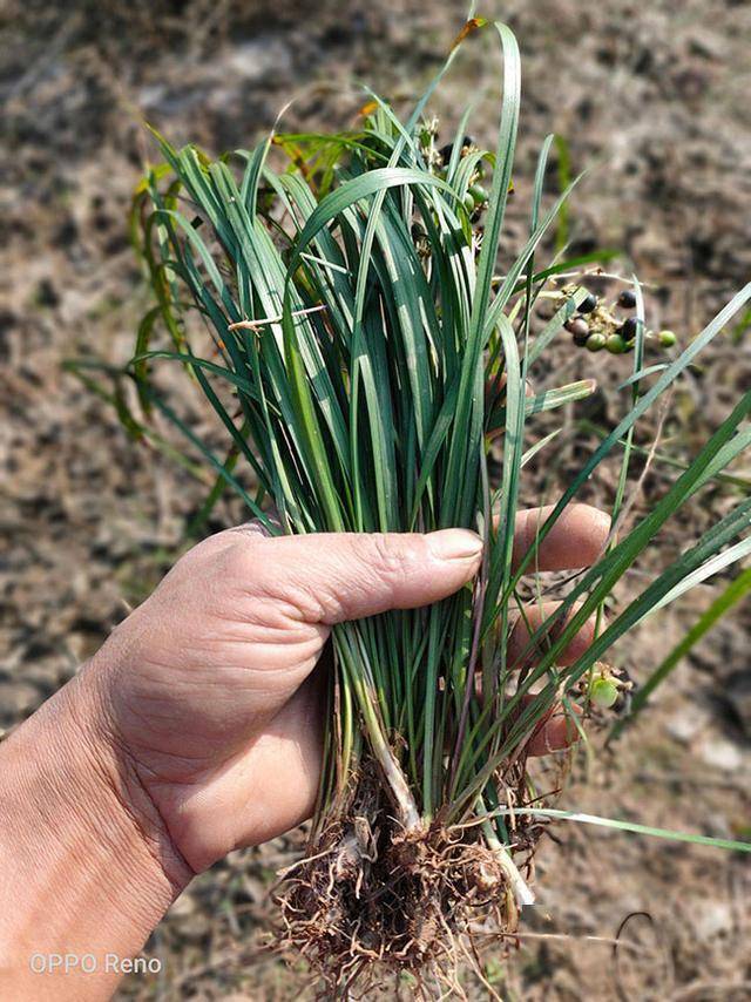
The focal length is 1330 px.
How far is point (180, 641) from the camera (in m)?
0.400
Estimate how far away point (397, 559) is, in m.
0.391
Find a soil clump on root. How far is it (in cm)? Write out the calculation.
Position in the image: (392, 901)
Endpoints: (282, 913), (509, 887)
Size in pixels = √((509 − 282)² + (913 − 887)²) = 228 px
Real size ≈ 6.9 cm
Depth = focal length × real size ÷ size in pixels = 1330 × 6.9 ÷ 228 = 40.2 cm
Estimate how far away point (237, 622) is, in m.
0.396
